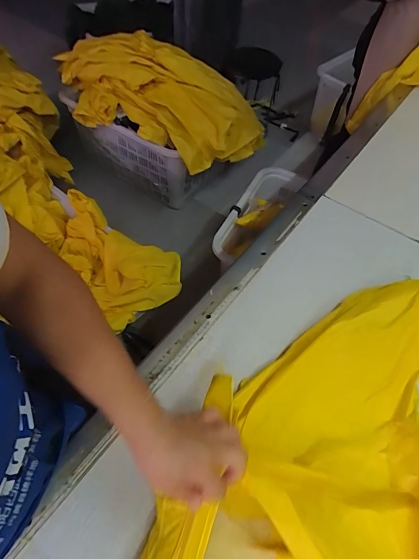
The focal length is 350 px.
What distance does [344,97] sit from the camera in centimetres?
213.8

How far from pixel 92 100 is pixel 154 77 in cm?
28.3

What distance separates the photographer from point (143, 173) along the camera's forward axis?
1821 mm

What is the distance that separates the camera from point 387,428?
0.493 meters

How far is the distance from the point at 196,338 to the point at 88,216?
84.0 cm

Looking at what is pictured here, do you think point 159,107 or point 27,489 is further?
point 159,107

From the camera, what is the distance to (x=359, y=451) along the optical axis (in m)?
0.478

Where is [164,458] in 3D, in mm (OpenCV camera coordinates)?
(-47, 184, 365)

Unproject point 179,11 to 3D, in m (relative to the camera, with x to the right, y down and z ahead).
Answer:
(-0.159, -1.440, 1.901)

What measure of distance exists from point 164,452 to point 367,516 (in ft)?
0.881

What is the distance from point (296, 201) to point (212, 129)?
89.0cm

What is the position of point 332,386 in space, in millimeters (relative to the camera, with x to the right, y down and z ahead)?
(181, 158, 521)

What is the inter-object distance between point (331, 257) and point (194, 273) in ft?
4.051

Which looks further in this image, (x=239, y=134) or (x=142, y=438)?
(x=239, y=134)

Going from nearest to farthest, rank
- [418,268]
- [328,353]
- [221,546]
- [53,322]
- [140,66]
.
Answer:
1. [53,322]
2. [221,546]
3. [328,353]
4. [418,268]
5. [140,66]

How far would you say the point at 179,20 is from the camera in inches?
76.19

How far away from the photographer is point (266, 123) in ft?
7.963

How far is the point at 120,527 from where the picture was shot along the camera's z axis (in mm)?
440

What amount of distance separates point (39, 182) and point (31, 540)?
3.934 ft

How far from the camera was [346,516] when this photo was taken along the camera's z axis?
42.6 cm

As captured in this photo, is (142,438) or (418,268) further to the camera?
(418,268)

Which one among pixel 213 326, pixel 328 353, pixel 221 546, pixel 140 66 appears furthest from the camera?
pixel 140 66

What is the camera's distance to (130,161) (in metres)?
1.769
